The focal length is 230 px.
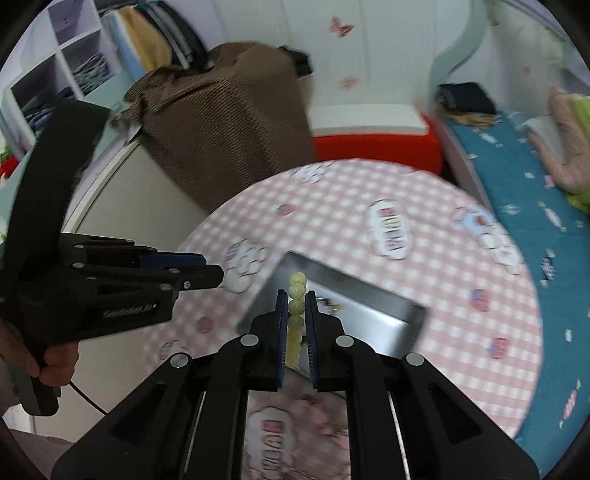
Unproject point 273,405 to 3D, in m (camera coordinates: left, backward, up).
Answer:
(0.022, -0.194, -0.175)

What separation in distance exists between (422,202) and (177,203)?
3.080 feet

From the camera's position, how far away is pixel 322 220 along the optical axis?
1.032ft

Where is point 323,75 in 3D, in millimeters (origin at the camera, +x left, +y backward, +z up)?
(-164, -1023, 922)

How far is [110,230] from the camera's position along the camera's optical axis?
57.1cm

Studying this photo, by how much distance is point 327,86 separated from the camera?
1078 mm

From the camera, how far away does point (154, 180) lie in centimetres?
75.8

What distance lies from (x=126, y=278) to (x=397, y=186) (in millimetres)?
349

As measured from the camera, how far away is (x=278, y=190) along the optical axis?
368 millimetres

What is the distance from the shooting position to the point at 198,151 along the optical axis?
0.698m

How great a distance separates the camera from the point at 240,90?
52.1 cm

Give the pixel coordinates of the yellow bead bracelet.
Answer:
(297,292)

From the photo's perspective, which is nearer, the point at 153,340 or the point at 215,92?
the point at 153,340

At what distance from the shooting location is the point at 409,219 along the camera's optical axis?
0.282 metres

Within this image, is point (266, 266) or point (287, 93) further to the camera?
point (287, 93)

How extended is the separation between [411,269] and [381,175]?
16.7cm

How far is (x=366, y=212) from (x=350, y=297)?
12.8cm

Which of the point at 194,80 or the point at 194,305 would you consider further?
the point at 194,80
